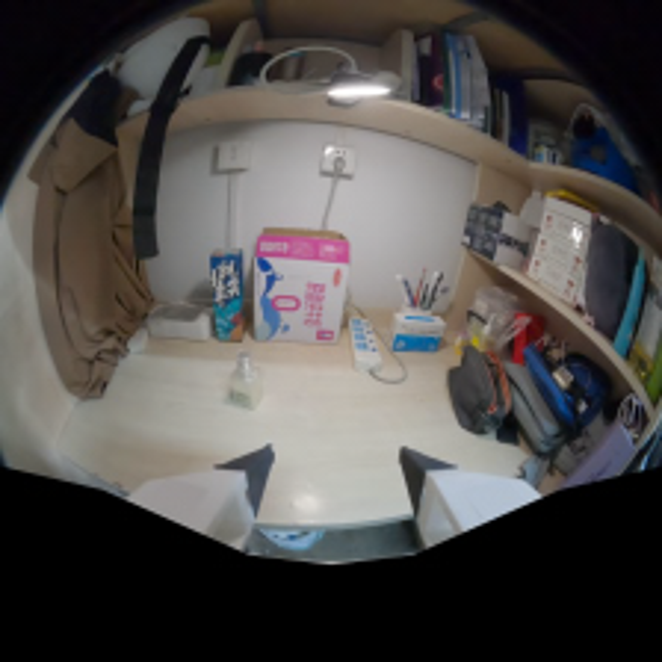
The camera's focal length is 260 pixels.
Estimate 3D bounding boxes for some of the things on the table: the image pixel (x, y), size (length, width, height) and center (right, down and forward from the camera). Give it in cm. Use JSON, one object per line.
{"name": "clear glass bottle", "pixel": [246, 385], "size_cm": [6.5, 3.1, 10.9], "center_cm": [-15.6, 10.0, 44.9]}

